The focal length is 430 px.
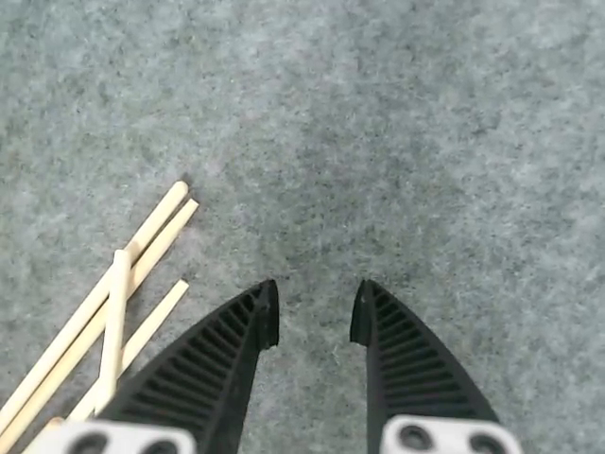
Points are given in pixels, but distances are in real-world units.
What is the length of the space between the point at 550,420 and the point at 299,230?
3.91 inches

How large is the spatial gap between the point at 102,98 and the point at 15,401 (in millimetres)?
117

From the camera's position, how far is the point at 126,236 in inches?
6.37

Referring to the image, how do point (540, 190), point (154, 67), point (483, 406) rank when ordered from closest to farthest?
point (483, 406), point (540, 190), point (154, 67)

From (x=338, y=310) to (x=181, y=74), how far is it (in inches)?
4.19

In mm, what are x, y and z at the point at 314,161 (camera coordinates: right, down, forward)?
(6, -22, 154)

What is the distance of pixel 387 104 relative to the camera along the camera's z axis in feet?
0.50

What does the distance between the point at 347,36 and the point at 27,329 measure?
0.532ft

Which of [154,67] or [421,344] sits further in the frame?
[154,67]

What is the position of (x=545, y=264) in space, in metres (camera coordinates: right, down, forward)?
(0.080, 0.014, 0.139)

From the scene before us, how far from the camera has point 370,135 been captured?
152mm

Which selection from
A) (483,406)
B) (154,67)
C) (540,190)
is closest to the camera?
(483,406)

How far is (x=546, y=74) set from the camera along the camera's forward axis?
14.5 cm

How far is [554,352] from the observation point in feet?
0.45

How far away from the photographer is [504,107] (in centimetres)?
14.6

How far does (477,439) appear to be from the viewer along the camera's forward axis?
0.07m

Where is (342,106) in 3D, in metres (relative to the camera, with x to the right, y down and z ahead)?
(0.016, -0.041, 0.154)

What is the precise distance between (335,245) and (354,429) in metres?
0.06

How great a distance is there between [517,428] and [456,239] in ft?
0.20

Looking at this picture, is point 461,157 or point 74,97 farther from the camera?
point 74,97

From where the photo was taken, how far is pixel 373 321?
0.11 m

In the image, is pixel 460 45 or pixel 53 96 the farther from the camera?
pixel 53 96

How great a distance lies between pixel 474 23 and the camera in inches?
5.93
